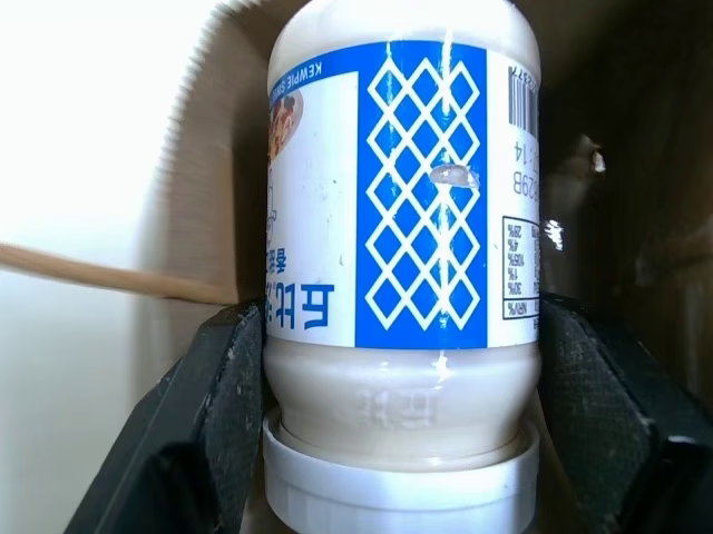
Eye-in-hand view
bottle pixel: (394, 224)
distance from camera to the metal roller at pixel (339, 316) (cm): Not in the image
